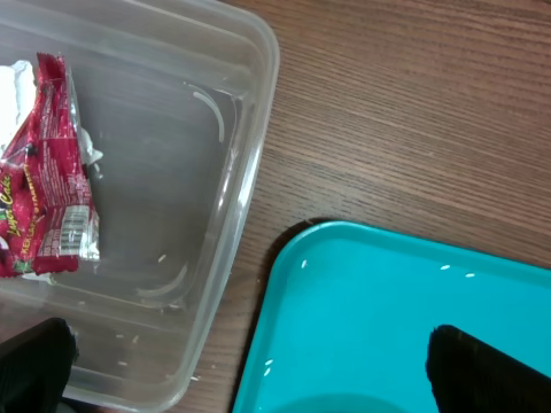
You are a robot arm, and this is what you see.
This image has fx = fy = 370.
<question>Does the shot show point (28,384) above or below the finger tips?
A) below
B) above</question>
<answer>A)</answer>
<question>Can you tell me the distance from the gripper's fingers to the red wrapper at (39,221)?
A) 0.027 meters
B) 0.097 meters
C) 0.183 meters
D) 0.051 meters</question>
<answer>C)</answer>
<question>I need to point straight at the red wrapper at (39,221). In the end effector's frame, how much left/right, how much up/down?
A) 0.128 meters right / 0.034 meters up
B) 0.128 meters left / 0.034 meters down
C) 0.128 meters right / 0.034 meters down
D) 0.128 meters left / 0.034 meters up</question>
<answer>B)</answer>
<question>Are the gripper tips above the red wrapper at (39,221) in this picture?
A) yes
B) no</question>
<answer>B)</answer>
